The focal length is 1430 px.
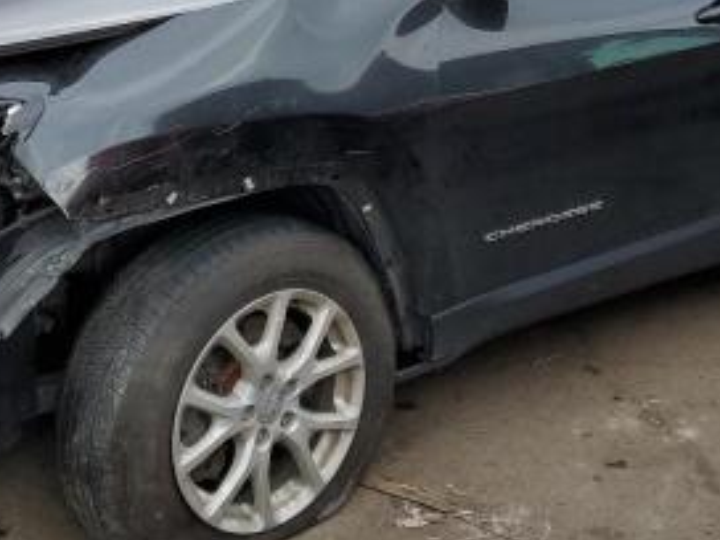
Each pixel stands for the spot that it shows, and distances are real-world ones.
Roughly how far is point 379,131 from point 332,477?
836 millimetres

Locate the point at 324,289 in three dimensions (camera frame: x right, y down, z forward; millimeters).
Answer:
(-80, 43, 3186)

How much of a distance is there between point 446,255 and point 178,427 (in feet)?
2.63

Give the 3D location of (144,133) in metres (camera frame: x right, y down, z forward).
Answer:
(-0.43, -0.27, 2.83)

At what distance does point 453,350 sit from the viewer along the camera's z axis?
3.57m

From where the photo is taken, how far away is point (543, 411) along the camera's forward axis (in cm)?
405

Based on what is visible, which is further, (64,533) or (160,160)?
(64,533)

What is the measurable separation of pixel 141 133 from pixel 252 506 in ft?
3.12

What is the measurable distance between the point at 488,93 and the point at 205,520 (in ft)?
3.84

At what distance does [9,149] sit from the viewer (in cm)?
282

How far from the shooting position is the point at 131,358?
2.92 m

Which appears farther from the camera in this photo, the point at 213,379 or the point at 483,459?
the point at 483,459

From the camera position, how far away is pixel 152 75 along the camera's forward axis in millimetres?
2900

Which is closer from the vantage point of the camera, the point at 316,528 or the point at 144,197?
the point at 144,197

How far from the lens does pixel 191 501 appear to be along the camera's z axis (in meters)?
3.13

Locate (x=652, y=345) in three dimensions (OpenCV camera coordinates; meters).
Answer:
(0.91, 0.23, 4.48)

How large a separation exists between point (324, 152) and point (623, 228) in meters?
1.05

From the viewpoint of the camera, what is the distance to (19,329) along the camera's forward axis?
2.92 meters

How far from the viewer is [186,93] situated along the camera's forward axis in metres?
2.90

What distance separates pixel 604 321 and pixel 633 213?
0.86 meters

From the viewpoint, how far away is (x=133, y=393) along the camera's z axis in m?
2.93
